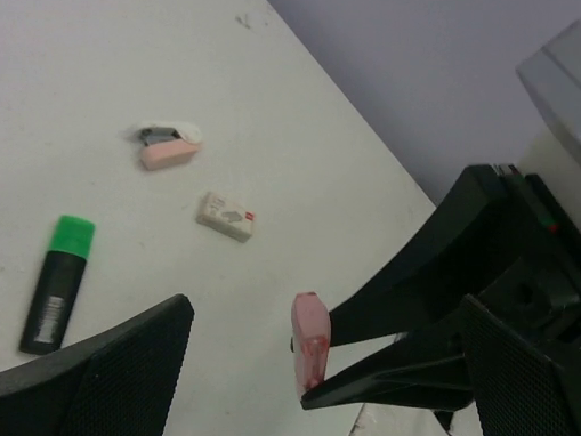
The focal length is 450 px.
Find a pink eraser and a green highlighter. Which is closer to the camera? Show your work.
Pink eraser: at (309, 322), depth ≈ 18.7 cm
Green highlighter: at (64, 267), depth ≈ 31.9 cm
Depths: 18.7 < 31.9
Closer: pink eraser
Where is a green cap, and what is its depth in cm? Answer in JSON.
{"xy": [74, 231], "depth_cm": 33.5}
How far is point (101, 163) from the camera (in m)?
0.390
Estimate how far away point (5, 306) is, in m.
0.299
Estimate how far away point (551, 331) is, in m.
0.153
